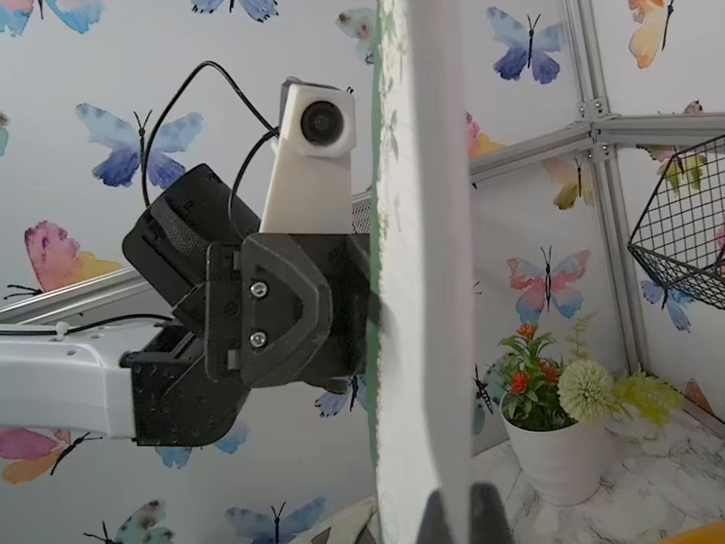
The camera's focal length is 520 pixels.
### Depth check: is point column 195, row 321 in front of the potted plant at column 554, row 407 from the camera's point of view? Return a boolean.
True

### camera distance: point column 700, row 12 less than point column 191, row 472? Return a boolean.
True

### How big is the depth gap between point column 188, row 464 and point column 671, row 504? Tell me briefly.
9.0 inches, approximately.

